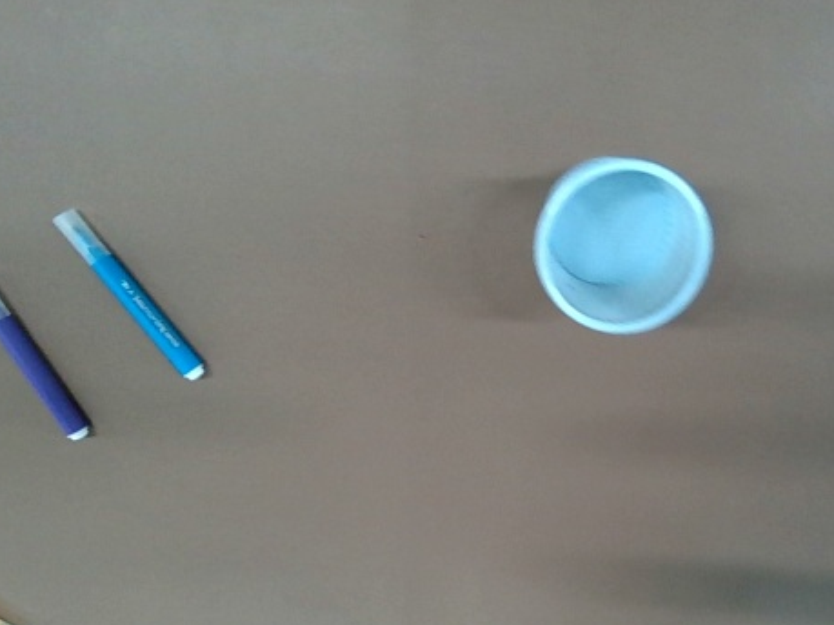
### Can the hand, opened 220 mm, get around the blue cup?
Yes

